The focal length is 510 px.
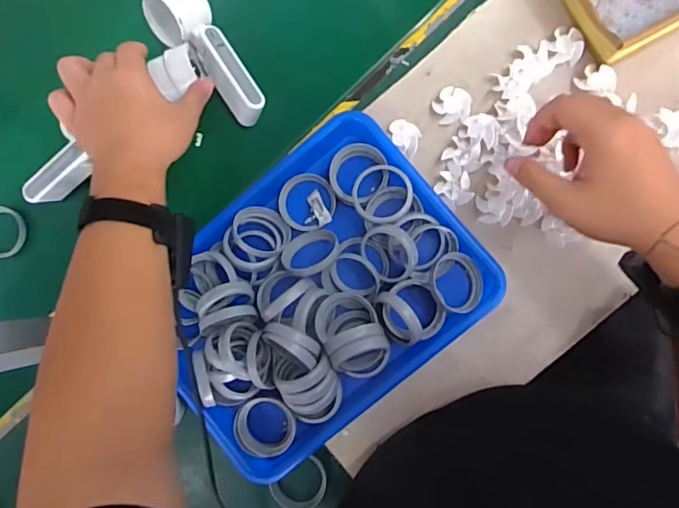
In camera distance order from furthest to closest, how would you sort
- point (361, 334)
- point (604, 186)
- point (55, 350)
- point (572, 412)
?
point (572, 412) > point (361, 334) > point (604, 186) > point (55, 350)

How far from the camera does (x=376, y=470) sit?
614 mm

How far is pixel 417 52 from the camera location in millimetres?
543

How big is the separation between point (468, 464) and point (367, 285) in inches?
10.76

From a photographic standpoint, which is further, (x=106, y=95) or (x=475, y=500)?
(x=475, y=500)

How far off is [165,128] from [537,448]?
54.2 cm

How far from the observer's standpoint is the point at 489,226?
1.742 ft

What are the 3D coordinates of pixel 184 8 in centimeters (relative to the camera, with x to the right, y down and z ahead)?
(-16.5, -26.1, 54.1)

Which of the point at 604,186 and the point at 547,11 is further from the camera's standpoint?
the point at 547,11

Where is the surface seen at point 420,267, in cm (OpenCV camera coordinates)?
(8.2, 1.3, 51.8)

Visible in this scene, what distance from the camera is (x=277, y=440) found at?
1.806 ft

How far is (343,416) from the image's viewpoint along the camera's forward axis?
0.535m

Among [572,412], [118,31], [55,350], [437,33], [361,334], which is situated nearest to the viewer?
[55,350]

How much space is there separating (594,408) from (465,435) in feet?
0.494

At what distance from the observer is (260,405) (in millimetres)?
552

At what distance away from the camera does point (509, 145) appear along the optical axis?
51.6cm

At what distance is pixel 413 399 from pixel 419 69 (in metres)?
0.350

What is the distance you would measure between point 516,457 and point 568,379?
114mm

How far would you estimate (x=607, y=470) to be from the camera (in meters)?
0.566

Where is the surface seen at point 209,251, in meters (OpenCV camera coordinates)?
(-0.137, -0.003, 0.535)

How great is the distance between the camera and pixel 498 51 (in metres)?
0.528

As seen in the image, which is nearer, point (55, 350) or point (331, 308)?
point (55, 350)

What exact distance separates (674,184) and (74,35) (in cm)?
71.8
